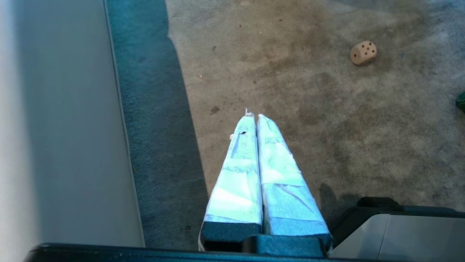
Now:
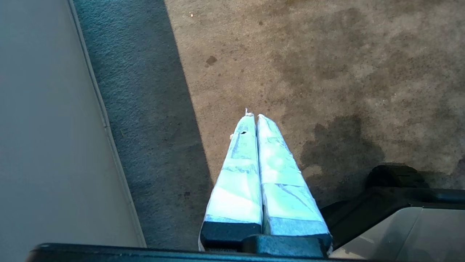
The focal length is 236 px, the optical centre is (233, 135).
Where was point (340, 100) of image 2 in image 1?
[322, 142]
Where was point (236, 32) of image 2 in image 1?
[235, 88]
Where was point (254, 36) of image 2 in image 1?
[249, 92]
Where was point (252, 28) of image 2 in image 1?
[248, 86]
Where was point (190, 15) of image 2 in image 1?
[199, 76]
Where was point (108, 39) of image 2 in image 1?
[133, 92]
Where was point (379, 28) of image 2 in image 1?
[346, 87]
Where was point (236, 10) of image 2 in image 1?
[235, 73]
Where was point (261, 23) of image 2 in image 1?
[254, 82]
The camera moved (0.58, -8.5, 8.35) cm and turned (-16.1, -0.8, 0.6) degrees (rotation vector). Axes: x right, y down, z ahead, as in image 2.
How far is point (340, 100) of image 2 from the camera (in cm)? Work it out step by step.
Match in image 1: (322, 142)
Lens distortion: small
Corrected for the turn = (322, 142) rotated by (16.1, 0.8, -0.6) degrees = (328, 73)
Disparity in y = 73 - 100 = -27 px
Pixels from centre = 73 - 135 = -62 px
Depth = (focal length * move down - pixels from centre * move ahead) / disparity = (236 * (-8.5) - (-62) * 8.35) / (-27) = (-2006 - (-517.7)) / (-27) = -1488.3 / (-27) = 55.1 cm
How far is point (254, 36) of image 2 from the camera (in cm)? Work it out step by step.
Match in image 1: (249, 92)
Lens distortion: small
Corrected for the turn = (249, 92) rotated by (16.1, 0.8, -0.6) degrees = (253, 17)
Disparity in y = 17 - 36 = -19 px
Pixels from centre = 17 - 135 = -118 px
Depth = (focal length * move down - pixels from centre * move ahead) / disparity = (236 * (-8.5) - (-118) * 8.35) / (-19) = (-2006 - (-985.3)) / (-19) = -1020.7 / (-19) = 53.7 cm
